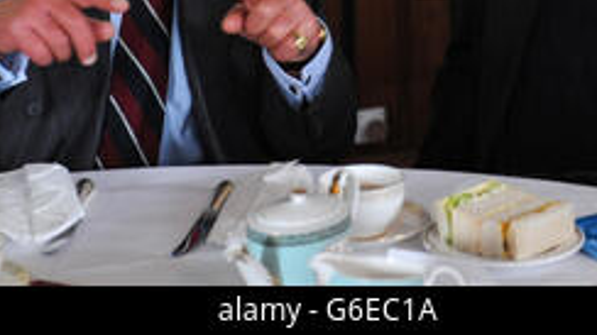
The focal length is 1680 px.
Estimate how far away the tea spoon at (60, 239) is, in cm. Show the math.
Edge pixels: (90, 178), (54, 252)
True span across the line of sight ≈ 9.1 cm
Span in pixels = sqrt((90 - 54)^2 + (252 - 178)^2) = 82 px
Depth = focal length * true span / span in pixels = 1680 * 9.1 / 82 = 186.4 cm
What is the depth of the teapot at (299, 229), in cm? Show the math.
Edge pixels: (228, 256), (354, 199)
True span across the line of sight ≈ 13.2 cm
Span in pixels = sqrt((354 - 228)^2 + (256 - 199)^2) = 138 px
Depth = focal length * true span / span in pixels = 1680 * 13.2 / 138 = 160.7 cm
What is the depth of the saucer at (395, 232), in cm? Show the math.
Edge pixels: (357, 249), (422, 206)
True span across the line of sight ≈ 8.6 cm
Span in pixels = sqrt((422 - 357)^2 + (249 - 206)^2) = 78 px
Depth = focal length * true span / span in pixels = 1680 * 8.6 / 78 = 185.2 cm
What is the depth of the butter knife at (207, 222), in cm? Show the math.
Edge pixels: (231, 180), (180, 256)
True span across the line of sight ≈ 10.2 cm
Span in pixels = sqrt((231 - 180)^2 + (256 - 180)^2) = 92 px
Depth = focal length * true span / span in pixels = 1680 * 10.2 / 92 = 186.3 cm
